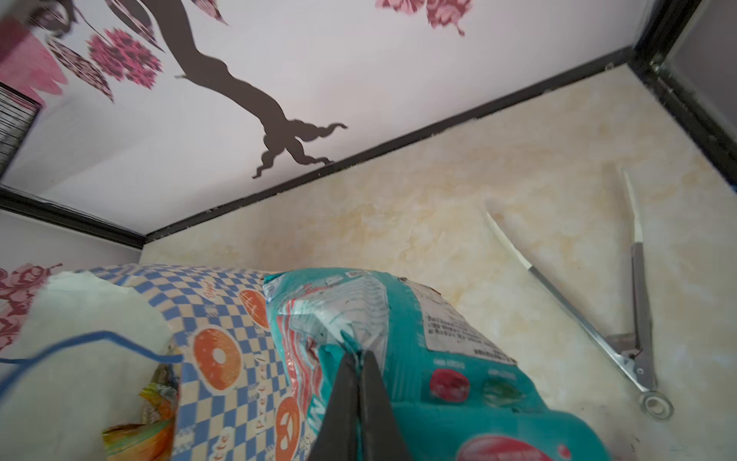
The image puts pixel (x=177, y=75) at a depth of 39.9 cm.
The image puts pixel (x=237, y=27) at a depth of 35.5 cm.
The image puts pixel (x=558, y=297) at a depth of 30.9 cm.
